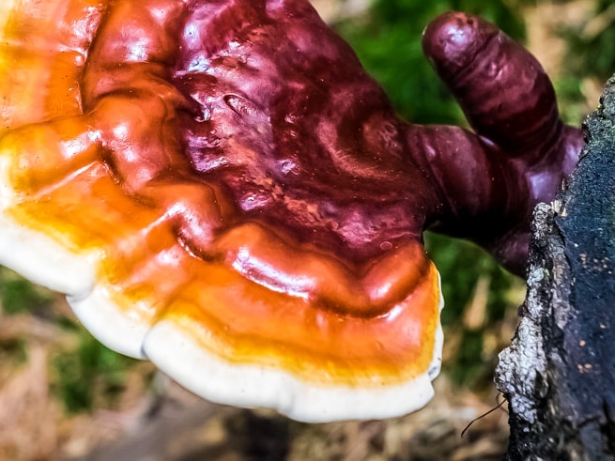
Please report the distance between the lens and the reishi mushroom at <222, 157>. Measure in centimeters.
about 20.4 centimeters
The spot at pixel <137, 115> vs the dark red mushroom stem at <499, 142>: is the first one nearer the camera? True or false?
true
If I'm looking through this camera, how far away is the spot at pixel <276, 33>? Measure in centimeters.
about 22.0 centimeters
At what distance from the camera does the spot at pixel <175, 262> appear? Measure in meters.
about 0.190 meters
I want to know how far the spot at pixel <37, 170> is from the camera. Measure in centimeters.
about 19.5 centimeters
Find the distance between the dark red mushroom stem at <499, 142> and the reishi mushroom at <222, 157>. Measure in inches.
about 2.8 inches
